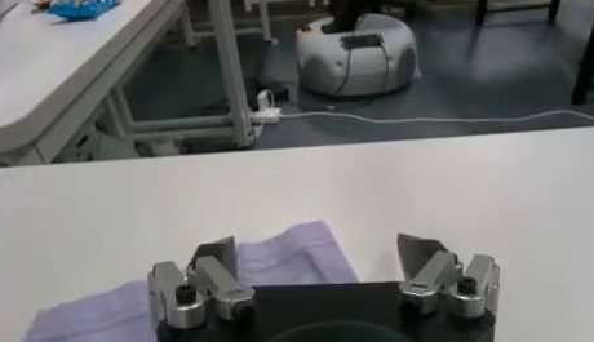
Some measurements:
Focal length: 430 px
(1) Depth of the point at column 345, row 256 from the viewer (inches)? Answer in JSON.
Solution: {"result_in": 9.1}
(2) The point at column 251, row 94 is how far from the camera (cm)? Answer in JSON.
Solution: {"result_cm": 216.8}
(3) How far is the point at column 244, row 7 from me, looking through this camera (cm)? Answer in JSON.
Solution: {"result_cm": 338.4}
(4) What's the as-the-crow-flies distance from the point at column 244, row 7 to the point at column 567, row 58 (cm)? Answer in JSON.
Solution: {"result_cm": 230.0}
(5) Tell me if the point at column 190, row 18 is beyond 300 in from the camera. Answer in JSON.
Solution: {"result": false}
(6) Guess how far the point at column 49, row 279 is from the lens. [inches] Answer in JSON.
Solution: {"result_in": 9.5}
